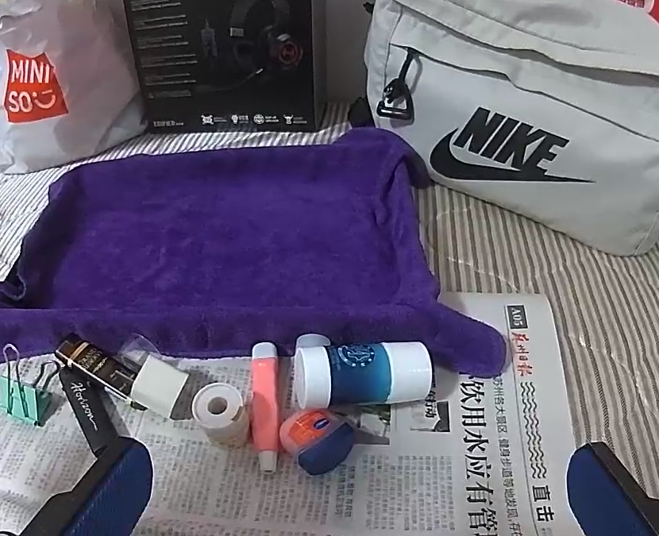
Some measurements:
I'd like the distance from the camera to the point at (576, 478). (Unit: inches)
4
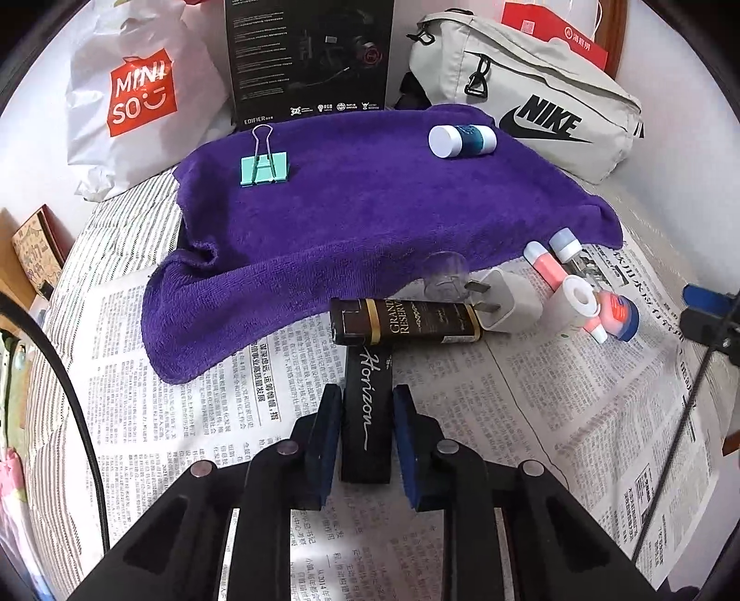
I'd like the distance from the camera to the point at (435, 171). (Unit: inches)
9
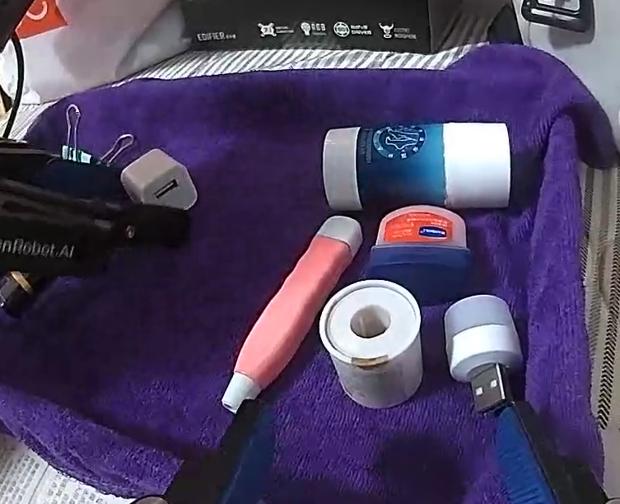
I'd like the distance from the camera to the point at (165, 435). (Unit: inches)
7
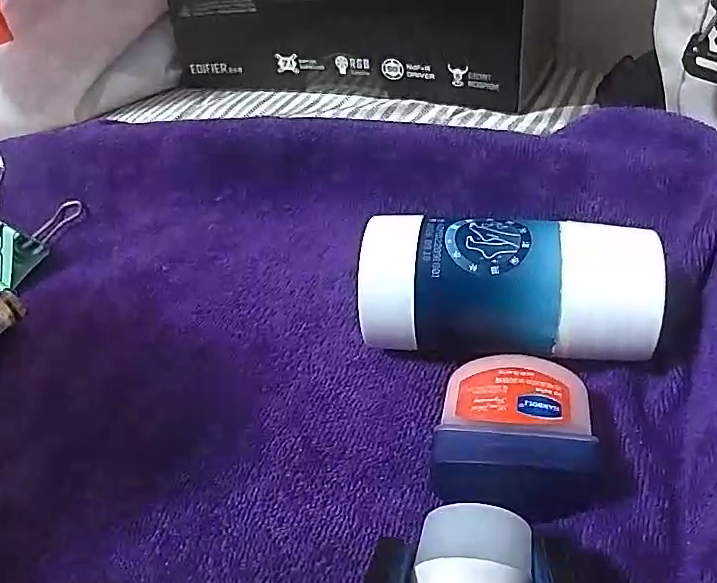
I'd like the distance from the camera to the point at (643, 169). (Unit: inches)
7
